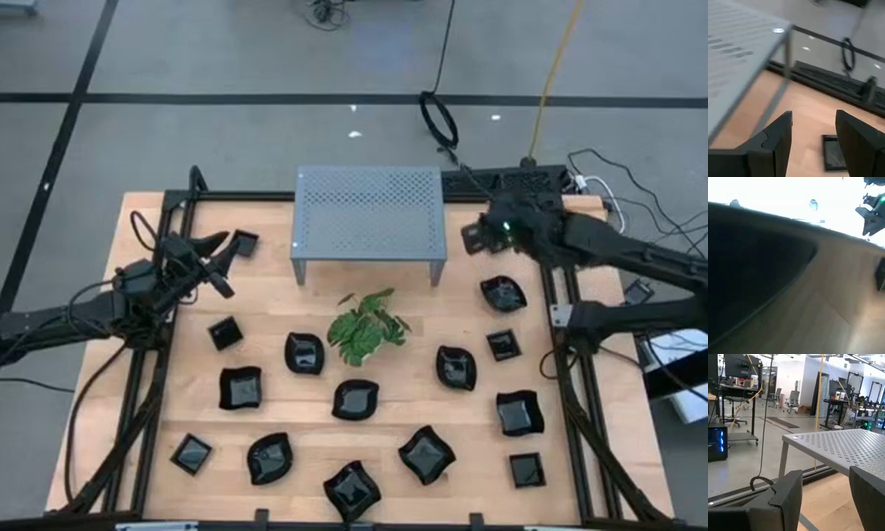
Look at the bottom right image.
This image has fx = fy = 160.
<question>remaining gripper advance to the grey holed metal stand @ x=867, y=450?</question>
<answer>About 7.8 in</answer>
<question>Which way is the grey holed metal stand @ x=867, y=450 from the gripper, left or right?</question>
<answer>Right</answer>
